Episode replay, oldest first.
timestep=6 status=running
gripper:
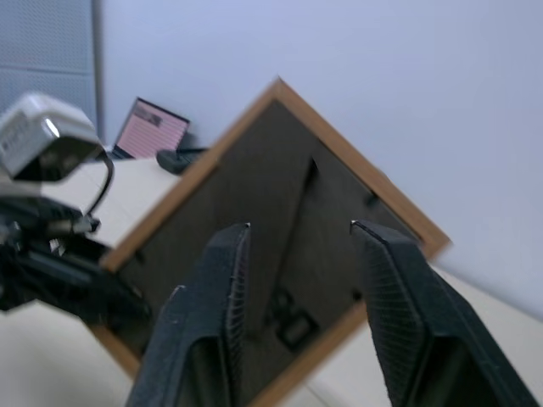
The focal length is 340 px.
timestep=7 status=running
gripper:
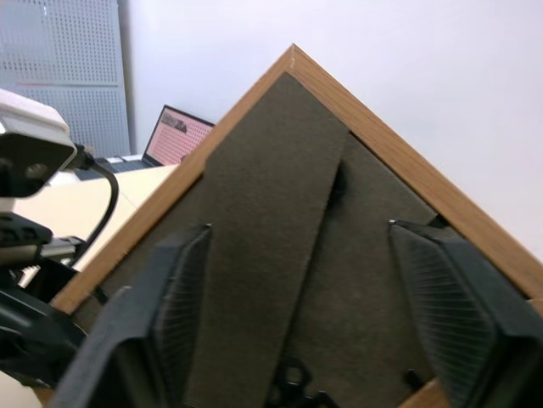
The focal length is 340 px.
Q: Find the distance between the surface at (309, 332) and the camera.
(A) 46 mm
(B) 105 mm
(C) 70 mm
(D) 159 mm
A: B
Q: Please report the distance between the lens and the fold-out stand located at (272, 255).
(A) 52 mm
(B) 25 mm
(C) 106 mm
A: C
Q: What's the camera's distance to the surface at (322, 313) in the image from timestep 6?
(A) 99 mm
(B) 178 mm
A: B
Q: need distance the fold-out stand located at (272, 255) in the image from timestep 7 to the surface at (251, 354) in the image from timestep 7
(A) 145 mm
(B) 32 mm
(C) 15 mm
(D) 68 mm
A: B
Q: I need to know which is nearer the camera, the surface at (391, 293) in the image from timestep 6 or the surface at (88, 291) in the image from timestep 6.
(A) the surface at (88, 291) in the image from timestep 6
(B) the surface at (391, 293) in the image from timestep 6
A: B
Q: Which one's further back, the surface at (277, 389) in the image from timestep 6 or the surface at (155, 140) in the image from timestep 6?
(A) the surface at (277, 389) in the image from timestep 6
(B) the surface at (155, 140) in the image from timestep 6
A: B
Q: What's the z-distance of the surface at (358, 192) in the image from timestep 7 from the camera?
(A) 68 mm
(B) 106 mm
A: B
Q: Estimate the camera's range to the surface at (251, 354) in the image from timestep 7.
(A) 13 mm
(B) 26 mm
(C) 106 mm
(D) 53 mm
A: C
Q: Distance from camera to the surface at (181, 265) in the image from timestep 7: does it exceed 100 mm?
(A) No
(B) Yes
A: A
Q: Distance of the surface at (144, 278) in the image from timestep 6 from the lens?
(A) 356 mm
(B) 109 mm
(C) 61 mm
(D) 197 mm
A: D
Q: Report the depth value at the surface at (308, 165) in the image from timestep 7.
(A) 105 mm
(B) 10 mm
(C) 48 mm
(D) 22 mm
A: A
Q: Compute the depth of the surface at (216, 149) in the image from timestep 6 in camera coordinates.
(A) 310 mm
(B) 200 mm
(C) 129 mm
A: B
